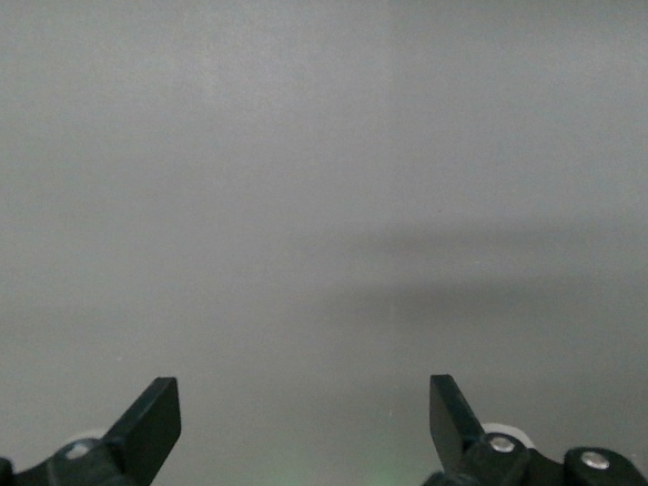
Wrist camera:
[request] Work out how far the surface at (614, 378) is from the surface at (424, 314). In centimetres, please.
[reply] approx. 28.6 cm
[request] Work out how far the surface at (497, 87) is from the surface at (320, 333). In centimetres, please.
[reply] approx. 38.0 cm
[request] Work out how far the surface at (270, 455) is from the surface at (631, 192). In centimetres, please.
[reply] approx. 60.8 cm
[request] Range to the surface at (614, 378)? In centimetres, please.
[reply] approx. 58.6 cm
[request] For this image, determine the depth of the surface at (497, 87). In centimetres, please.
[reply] approx. 49.7 cm
